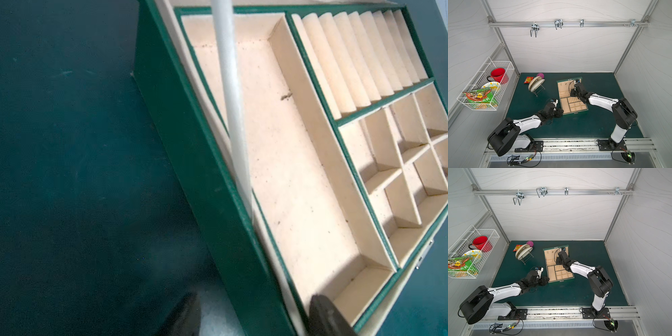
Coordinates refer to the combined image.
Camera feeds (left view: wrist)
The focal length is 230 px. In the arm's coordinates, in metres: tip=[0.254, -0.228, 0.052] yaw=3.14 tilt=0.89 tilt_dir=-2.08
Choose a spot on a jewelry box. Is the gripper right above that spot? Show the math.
Jewelry box: at (195, 157)
Going straight down, the gripper lands at: (256, 306)
Error right in the image: about -0.029 m
Error up in the image: about 0.058 m
Image right, in the arm's axes = (cos(yaw), sin(yaw)) = (cos(3.14), sin(3.14)) = (-1.000, 0.002)
Image up, in the arm's axes = (-sin(yaw), cos(yaw)) = (-0.002, -1.000)
Move = error right * image right + error up * image up = -0.029 * (-1.000, 0.002) + 0.058 * (-0.002, -1.000) = (0.029, -0.058) m
New position = tip + move = (0.254, -0.228) + (0.029, -0.058) = (0.283, -0.286) m
Distance to move = sqrt(0.029^2 + (-0.058)^2) = 0.065 m
Lined up (within 0.02 m)? 0.065 >= 0.02, so no
